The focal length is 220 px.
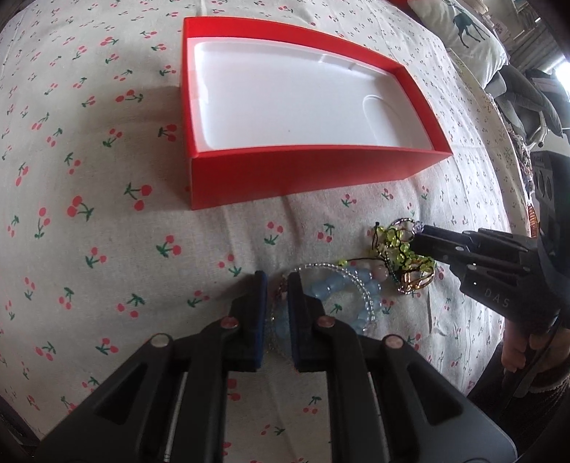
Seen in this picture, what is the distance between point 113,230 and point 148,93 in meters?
0.09

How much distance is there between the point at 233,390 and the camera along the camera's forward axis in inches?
3.72

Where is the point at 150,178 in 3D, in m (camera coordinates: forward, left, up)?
(0.097, 0.068, 0.027)

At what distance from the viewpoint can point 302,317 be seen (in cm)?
8.3

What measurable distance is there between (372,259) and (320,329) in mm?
85

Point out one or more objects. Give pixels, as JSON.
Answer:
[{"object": "blue bead bracelet", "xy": [329, 290]}]

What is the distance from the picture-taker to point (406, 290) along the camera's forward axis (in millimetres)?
144

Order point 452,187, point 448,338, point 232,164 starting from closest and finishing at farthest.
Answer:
point 232,164 < point 448,338 < point 452,187

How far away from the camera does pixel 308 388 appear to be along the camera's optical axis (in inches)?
4.24

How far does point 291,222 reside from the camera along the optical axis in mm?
126

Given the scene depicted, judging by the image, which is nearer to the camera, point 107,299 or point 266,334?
point 107,299

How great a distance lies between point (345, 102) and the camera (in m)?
0.12

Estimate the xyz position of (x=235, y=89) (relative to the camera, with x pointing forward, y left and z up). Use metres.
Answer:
(0.090, 0.023, 0.068)

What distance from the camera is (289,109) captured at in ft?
0.33

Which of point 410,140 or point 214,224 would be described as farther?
point 410,140

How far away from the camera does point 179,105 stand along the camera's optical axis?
11.0 centimetres

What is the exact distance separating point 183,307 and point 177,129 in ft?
0.31
